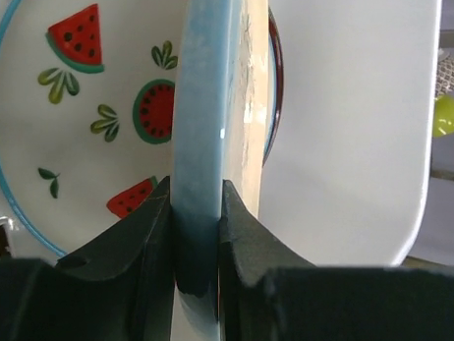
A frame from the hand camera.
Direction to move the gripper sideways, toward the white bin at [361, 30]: right.
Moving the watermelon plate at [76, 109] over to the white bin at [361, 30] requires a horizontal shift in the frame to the right.
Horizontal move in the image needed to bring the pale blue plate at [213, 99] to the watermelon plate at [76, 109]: left.
